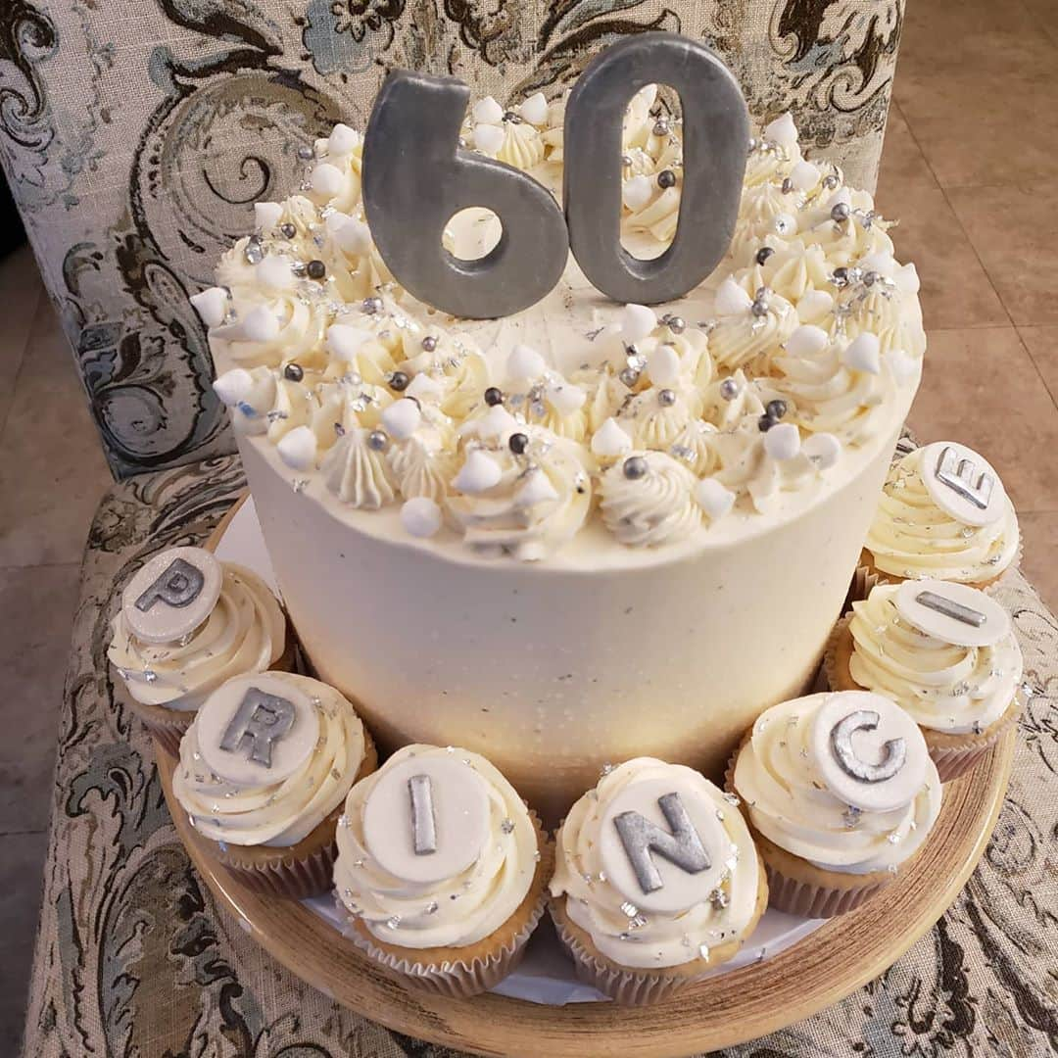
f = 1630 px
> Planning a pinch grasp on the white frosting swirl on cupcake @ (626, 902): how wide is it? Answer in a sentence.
From the image, the width of the white frosting swirl on cupcake @ (626, 902) is estimated at 6.1 cm.
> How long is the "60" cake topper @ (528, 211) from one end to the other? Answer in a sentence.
The span of the "60" cake topper @ (528, 211) along its longest direction is 10.8 cm.
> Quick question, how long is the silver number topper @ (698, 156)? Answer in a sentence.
Along its longest axis, the silver number topper @ (698, 156) measures 7.7 cm.
